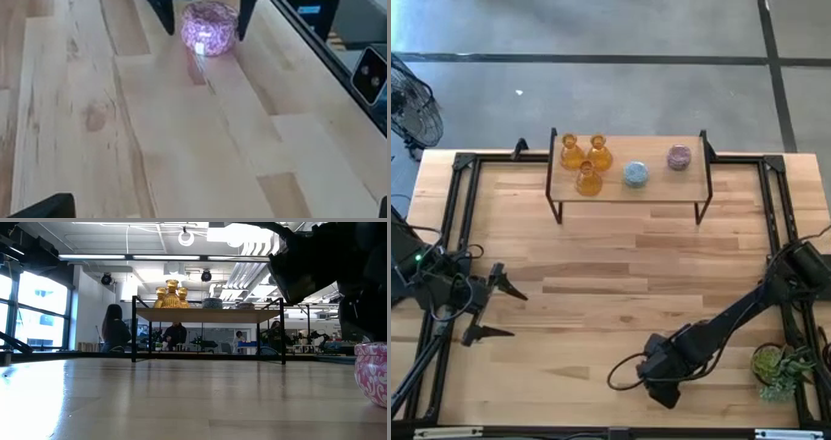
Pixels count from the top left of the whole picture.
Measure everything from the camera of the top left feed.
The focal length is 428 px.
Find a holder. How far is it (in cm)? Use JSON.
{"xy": [211, 26], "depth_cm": 44.2}
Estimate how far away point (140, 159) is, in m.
0.346
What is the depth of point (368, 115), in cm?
40.7
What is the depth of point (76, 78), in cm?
42.2
